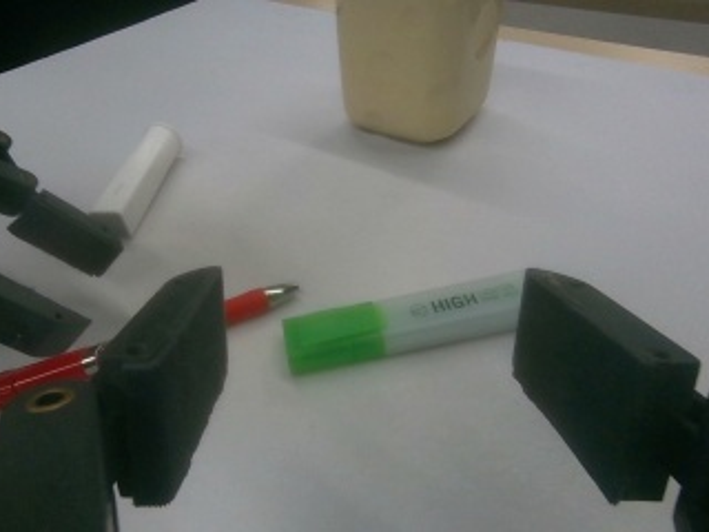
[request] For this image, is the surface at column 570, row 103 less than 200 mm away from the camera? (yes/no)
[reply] no
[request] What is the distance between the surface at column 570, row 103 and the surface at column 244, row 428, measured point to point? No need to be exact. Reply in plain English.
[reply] Just about 320 mm.
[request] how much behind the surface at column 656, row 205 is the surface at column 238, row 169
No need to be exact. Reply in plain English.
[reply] Roughly 47 mm farther from the camera.
